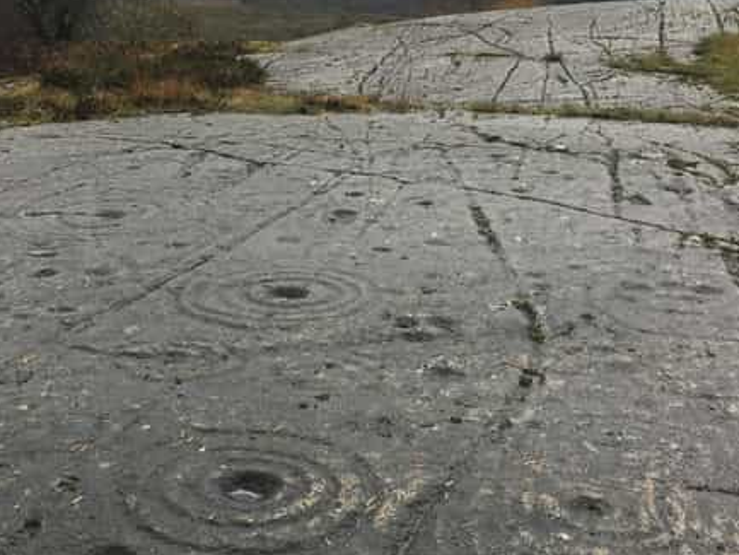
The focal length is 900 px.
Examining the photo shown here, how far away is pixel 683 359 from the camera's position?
12.8ft

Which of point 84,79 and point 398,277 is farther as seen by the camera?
point 84,79

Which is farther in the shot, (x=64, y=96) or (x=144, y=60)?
(x=144, y=60)

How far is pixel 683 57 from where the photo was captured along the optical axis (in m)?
13.2

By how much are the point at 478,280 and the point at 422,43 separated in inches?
434

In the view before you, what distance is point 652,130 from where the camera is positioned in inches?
344

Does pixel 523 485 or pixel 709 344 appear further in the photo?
pixel 709 344

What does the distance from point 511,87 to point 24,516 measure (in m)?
9.64

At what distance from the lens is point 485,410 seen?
339 cm

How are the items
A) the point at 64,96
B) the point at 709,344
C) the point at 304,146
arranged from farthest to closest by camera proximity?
the point at 64,96 → the point at 304,146 → the point at 709,344

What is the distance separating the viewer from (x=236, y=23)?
6921cm

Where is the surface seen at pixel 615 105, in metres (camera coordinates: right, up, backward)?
(2.68, 1.89, -10.12)

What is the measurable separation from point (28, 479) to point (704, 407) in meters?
2.45

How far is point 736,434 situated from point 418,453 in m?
1.16

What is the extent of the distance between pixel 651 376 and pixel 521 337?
58 centimetres

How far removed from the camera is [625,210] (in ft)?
19.8

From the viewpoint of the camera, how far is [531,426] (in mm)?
3291

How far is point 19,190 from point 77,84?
538 centimetres

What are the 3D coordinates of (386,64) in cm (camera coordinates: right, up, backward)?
(24, 318, -1344)

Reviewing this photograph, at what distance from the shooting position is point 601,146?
7.95 meters

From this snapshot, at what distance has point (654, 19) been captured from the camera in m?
16.9

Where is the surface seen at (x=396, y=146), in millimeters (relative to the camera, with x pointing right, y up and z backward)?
(232, 1151, -7905)

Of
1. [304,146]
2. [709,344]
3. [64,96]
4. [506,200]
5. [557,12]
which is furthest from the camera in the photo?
[557,12]
